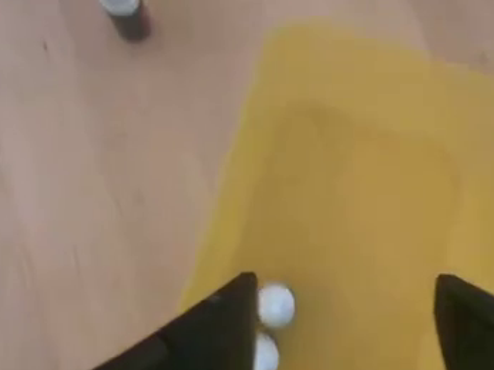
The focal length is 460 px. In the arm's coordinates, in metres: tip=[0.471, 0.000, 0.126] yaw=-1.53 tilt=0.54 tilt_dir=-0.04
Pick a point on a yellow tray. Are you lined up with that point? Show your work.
Yellow tray: at (423, 157)
Going straight down, the gripper lands at: (318, 307)
Offset right in the image ~ 0.057 m
Offset up in the image ~ 0.081 m
Image right, in the arm's axes = (cos(yaw), sin(yaw)) = (cos(-1.53), sin(-1.53)) = (0.041, -0.999)
Image up, in the arm's axes = (-sin(yaw), cos(yaw)) = (0.999, 0.041)
Move = offset right * image right + offset up * image up = 0.057 * (0.041, -0.999) + 0.081 * (0.999, 0.041) = (0.083, -0.054) m
New position = tip + move = (0.471, 0.000) + (0.083, -0.054) = (0.554, -0.054) m
Distance to move = sqrt(0.083**2 + (-0.054)**2) = 0.099 m
Lined up (within 0.02 m)? 0.099 >= 0.02, so no
